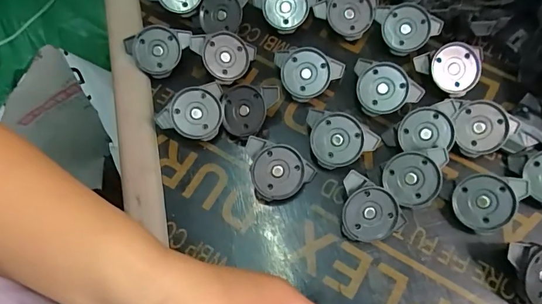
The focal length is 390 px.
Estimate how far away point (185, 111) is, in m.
0.321
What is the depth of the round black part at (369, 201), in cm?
30.0
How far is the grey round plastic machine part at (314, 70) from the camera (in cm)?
34.4
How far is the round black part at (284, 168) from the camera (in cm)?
31.4
